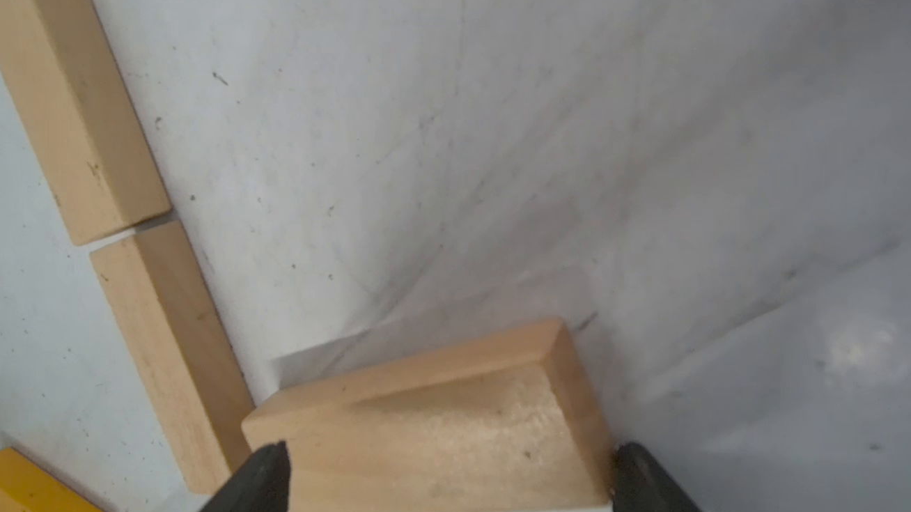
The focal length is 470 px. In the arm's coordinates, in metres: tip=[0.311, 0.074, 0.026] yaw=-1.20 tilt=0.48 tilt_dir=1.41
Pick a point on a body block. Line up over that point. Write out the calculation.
Body block: at (435, 430)
Where the gripper would land: (456, 466)
Offset right in the image ≈ -0.005 m
Offset up in the image ≈ 0.006 m
Image right, in the arm's axes = (cos(yaw), sin(yaw)) = (cos(-1.20), sin(-1.20)) = (0.362, -0.932)
Image up, in the arm's axes = (-sin(yaw), cos(yaw)) = (0.932, 0.362)
Move = offset right * image right + offset up * image up = -0.005 * (0.362, -0.932) + 0.006 * (0.932, 0.362) = (0.004, 0.007) m
Target = tip + move = (0.311, 0.074) + (0.004, 0.007) = (0.315, 0.081) m
Distance to move = sqrt(0.004^2 + 0.007^2) = 0.008 m
Lined up to begin with (within 0.02 m)? 0.008 < 0.02, so yes
